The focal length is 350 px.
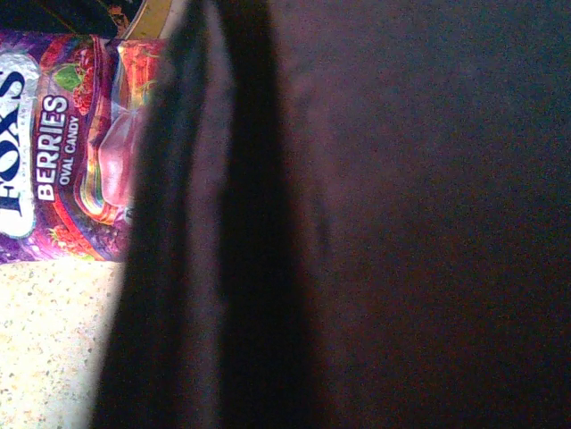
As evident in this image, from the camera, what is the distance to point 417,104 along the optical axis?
189mm

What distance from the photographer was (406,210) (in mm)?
177

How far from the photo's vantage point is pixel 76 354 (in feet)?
0.675

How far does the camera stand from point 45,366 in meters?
0.207

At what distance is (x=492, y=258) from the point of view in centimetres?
16.8

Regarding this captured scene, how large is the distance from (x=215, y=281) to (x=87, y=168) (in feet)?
0.278

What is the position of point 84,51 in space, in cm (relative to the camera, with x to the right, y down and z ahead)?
(-10.3, -8.3, 17.6)

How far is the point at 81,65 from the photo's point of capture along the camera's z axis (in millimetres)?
176

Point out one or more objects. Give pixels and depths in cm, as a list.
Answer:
- purple candy packet (62, 144): 17.4 cm
- shadowed panel (401, 224): 17.6 cm

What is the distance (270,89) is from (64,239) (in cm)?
13.8

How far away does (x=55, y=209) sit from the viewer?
0.175 meters

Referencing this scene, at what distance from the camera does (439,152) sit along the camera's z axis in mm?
182

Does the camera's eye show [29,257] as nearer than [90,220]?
No

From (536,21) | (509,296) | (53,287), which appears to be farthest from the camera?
(53,287)

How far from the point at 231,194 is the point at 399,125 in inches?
3.85

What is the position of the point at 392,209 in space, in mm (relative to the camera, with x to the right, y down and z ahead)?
(55, -2, 178)

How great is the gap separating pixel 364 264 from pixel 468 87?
11.3 cm

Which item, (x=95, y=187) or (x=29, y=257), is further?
(x=29, y=257)
